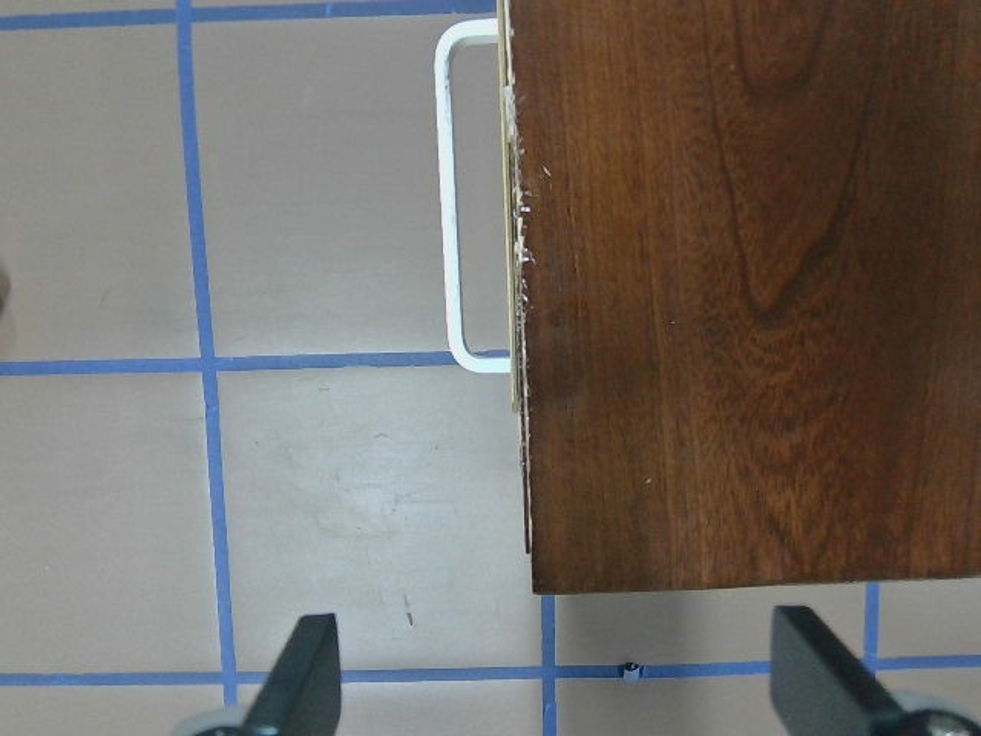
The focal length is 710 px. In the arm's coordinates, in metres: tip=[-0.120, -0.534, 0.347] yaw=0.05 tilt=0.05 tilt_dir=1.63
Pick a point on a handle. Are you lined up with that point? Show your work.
Handle: pixel (471, 31)
Where the gripper would land: (527, 485)
Error right in the picture ≈ -0.021 m
Error up in the picture ≈ 0.205 m
Picture right, in the arm's axes = (cos(yaw), sin(yaw)) = (cos(0.05), sin(0.05)) = (0.999, 0.050)
Picture up, in the arm's axes = (-sin(yaw), cos(yaw)) = (-0.050, 0.999)
Move = error right × picture right + error up × picture up = -0.021 × (0.999, 0.050) + 0.205 × (-0.050, 0.999) = (-0.031, 0.204) m
Goal = tip + move = (-0.120, -0.534) + (-0.031, 0.204) = (-0.151, -0.330) m
Distance to move = √((-0.031)² + 0.204²) = 0.206 m
Lined up (within 0.02 m)? 0.206 ≥ 0.02, so no
